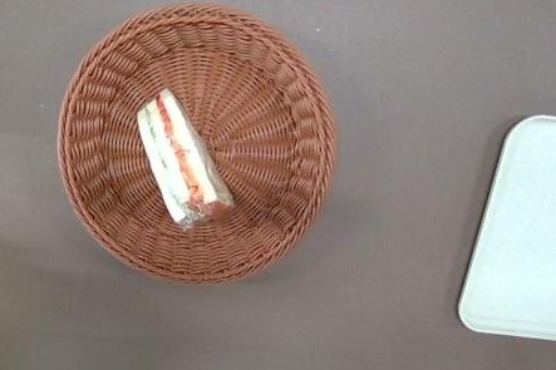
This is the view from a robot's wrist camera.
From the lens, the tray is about 58.1 cm away.
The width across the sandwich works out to 5.7 cm.
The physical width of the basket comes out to 29.1 cm.
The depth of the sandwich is 46.6 cm.
